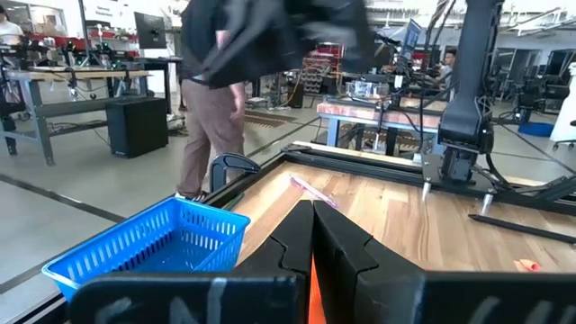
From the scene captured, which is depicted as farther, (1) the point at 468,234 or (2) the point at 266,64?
(1) the point at 468,234

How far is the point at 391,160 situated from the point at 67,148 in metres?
3.630

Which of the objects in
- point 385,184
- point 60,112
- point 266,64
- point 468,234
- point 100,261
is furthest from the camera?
point 60,112

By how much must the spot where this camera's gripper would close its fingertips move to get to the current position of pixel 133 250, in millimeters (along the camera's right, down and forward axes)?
(-177, 73, 200)

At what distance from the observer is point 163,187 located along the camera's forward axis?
240.5 centimetres

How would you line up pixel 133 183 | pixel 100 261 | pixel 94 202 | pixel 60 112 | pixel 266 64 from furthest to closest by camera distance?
pixel 60 112
pixel 133 183
pixel 94 202
pixel 100 261
pixel 266 64

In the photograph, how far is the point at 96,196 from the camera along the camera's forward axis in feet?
7.264

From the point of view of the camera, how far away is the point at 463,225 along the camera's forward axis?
1.489 ft

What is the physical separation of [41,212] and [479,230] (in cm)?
249.8

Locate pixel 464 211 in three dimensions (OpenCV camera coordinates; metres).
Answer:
(0.300, 0.081, 0.497)

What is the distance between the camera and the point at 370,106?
159.7 centimetres

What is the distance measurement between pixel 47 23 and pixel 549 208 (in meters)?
4.750

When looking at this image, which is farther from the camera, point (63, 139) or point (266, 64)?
point (63, 139)

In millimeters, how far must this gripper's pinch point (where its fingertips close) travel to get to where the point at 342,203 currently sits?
401

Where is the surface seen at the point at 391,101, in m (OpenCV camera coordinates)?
(0.551, -0.342, 1.572)

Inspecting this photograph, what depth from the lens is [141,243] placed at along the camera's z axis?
319mm

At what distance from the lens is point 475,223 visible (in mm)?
462

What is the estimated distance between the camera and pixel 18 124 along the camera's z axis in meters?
3.094

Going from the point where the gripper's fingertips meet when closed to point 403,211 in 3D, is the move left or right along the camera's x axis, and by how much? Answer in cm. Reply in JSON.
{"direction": "right", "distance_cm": 17.9}

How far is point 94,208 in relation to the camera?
2.041 metres

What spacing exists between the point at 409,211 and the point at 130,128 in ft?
10.121

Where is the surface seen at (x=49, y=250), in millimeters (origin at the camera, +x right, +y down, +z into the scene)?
(-1336, 478, 1599)

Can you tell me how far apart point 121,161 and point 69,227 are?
1193mm

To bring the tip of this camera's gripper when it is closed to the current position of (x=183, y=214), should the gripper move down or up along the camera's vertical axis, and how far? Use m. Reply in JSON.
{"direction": "down", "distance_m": 0.043}

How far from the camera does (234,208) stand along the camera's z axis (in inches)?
18.21

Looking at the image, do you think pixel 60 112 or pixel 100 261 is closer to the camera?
pixel 100 261

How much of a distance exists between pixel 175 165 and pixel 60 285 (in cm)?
282.5
